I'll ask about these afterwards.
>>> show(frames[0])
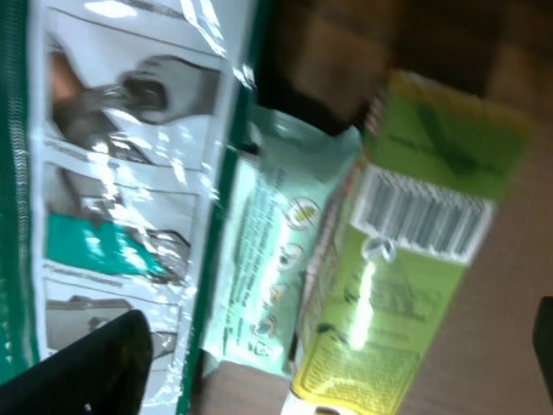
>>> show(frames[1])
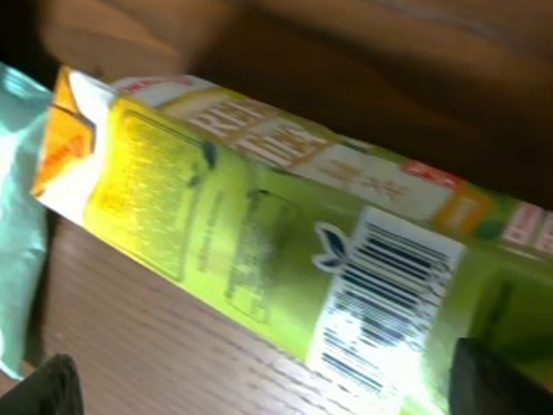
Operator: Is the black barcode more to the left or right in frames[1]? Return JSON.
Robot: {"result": "right"}
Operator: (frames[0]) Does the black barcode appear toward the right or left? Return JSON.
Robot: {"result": "right"}
